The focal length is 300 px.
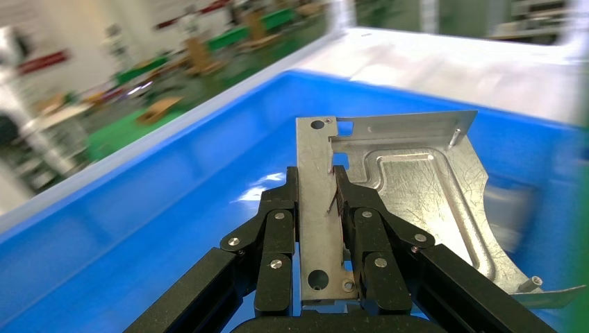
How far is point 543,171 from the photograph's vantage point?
0.923ft

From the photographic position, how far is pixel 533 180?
0.976ft

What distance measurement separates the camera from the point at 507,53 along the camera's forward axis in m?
0.552

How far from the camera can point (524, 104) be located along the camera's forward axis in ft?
1.386

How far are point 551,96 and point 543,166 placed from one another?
216 millimetres

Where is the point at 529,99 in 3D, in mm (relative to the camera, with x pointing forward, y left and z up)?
(429, -336, 101)

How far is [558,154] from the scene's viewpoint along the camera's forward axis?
10.41 inches

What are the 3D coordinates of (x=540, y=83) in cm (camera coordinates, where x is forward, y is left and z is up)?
(45.4, -37.2, 13.2)

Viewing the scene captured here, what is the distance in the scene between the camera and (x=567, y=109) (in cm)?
39.6

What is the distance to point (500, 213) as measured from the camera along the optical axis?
0.284m

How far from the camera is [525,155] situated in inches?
11.69

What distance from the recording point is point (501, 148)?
12.25 inches

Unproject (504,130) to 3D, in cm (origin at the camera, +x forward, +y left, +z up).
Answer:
(30.3, -21.2, 4.1)
